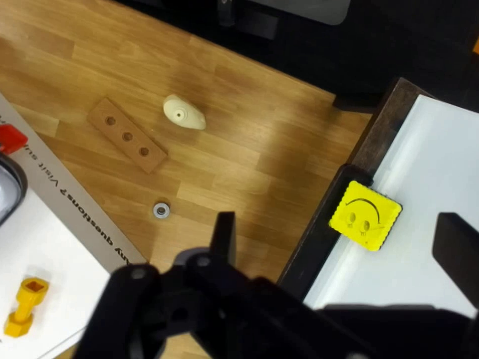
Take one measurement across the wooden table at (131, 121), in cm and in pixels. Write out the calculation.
Real size: about 27.1 cm
Edge pixels: (97, 202), (172, 28)
Size in pixels = sqrt((172 - 97)^2 + (202 - 28)^2) = 189 px
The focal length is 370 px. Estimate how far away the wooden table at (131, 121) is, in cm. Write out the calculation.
Distance from the camera = focal length * real size / size in pixels = 370 * 27.1 / 189 = 53.1 cm
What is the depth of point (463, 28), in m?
1.277
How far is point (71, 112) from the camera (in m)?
0.504
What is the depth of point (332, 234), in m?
0.380
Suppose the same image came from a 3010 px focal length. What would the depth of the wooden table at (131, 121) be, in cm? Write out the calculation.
Distance from the camera = focal length * real size / size in pixels = 3010 * 27.1 / 189 = 431.6 cm
